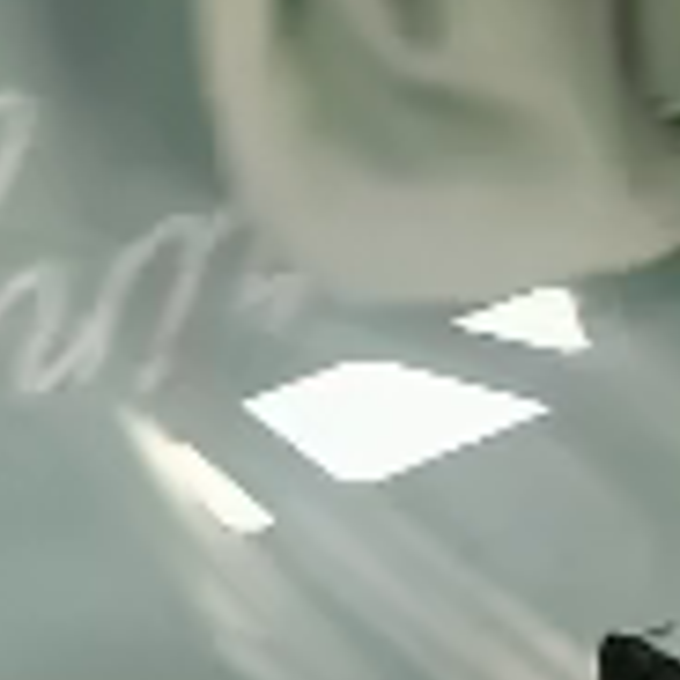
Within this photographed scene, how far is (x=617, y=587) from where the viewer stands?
28.1cm

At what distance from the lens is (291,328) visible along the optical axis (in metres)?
0.229

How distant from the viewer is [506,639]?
27.1cm

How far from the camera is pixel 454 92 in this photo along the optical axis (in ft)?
0.752

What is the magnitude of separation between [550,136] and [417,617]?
2.85 inches

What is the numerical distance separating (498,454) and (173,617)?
0.178 ft

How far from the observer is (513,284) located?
247mm

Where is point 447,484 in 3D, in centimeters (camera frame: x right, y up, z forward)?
(1.5, -2.1, 25.4)

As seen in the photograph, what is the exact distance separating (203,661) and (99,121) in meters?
0.078

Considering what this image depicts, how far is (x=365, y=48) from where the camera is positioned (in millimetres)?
221

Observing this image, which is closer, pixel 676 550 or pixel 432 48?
pixel 432 48

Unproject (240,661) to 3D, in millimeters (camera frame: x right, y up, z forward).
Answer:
(-14, -45, 244)

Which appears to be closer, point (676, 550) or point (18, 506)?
point (18, 506)

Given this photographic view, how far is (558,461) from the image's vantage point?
0.264 metres

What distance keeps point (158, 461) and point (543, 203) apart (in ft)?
0.210

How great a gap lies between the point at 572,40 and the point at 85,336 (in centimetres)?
7.5

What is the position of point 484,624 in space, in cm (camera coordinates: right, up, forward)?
(2.2, -4.3, 26.8)

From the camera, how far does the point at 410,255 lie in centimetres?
23.6

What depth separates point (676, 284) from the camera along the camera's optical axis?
0.265 metres

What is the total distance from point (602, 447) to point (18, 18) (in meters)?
0.116
